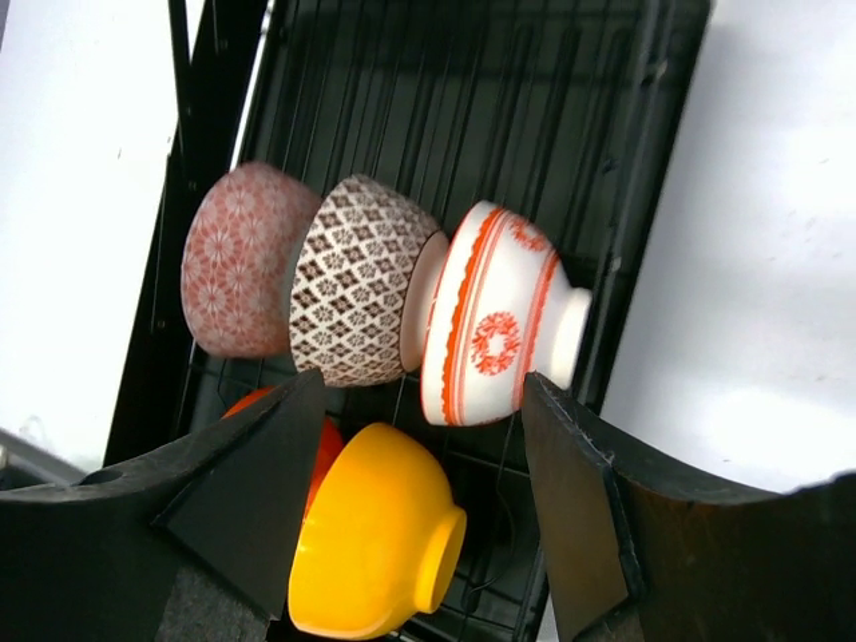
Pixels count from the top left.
Distance from the fingertips to the red-on-white bowl at 506,320: 3.1 inches.
